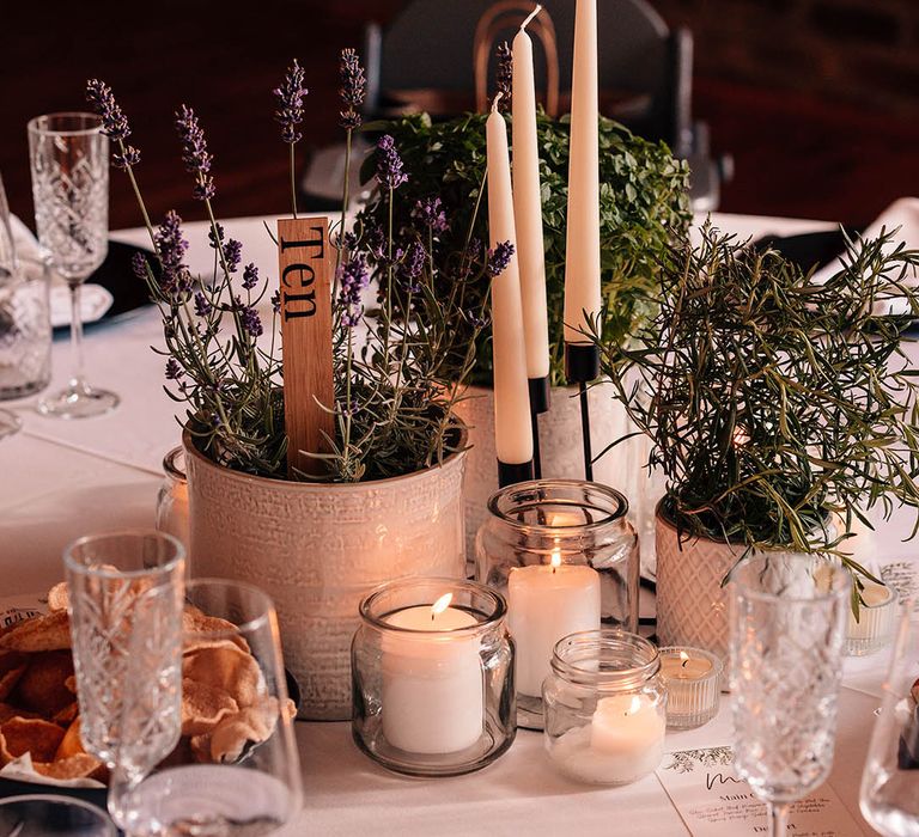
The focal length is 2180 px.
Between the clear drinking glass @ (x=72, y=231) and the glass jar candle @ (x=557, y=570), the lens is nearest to the glass jar candle.
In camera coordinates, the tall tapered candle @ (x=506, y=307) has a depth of 1.3 meters.
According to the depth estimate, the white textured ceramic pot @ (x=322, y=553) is 1.2 meters from the camera.
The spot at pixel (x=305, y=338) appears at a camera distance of 1.3 meters.
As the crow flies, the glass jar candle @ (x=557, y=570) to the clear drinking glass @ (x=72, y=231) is 0.7 meters.
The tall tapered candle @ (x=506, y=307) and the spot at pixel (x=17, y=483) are 0.5 meters apart.
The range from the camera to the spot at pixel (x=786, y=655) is 1.0 meters.
